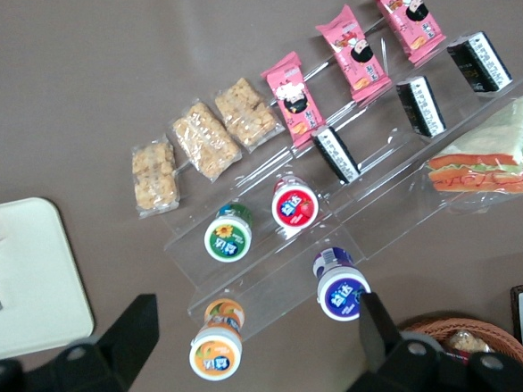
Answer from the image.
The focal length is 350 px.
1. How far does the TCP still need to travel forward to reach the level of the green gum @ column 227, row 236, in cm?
Around 25.2 centimetres.
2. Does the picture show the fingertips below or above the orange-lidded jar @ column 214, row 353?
Above.
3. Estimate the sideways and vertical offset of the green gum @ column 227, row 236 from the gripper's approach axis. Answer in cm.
Left 5.9 centimetres and down 4.8 centimetres.
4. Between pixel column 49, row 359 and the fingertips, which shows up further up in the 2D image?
The fingertips.
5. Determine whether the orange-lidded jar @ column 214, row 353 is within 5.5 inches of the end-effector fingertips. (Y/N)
N.
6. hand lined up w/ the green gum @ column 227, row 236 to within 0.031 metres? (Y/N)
N.
